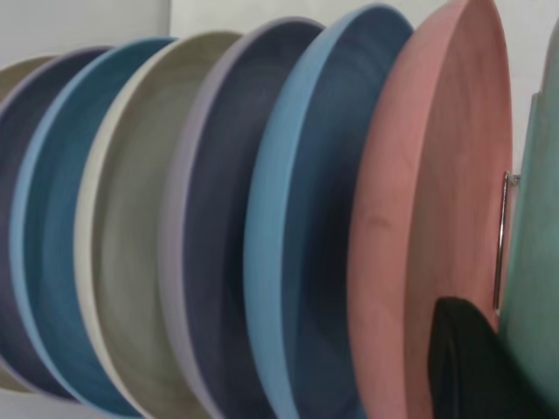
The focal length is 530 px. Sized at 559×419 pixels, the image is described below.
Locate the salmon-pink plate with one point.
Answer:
[437, 218]

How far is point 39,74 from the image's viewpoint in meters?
0.249

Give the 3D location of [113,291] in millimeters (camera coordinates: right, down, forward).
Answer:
(-66, 29, 206)

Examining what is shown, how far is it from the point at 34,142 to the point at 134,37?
0.659ft

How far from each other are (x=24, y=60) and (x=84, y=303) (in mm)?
149

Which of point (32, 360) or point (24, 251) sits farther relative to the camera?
point (32, 360)

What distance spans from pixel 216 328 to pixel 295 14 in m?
0.276

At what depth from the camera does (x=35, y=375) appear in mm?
243

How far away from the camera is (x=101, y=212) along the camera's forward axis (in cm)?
19.7

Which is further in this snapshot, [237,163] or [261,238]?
[237,163]

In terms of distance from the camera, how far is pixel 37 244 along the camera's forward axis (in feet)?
0.683

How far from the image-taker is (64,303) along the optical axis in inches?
8.56

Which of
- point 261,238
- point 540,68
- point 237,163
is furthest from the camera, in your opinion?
point 540,68

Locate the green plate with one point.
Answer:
[534, 288]

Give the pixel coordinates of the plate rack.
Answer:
(500, 240)

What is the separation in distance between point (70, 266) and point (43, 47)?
15.8cm

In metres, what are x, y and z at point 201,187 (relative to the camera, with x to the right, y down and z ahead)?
(-0.031, -0.011, 0.196)

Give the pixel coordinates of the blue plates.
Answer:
(306, 227)

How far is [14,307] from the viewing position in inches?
9.20

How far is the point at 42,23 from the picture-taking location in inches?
12.21

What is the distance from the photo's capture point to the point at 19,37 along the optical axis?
0.972 ft
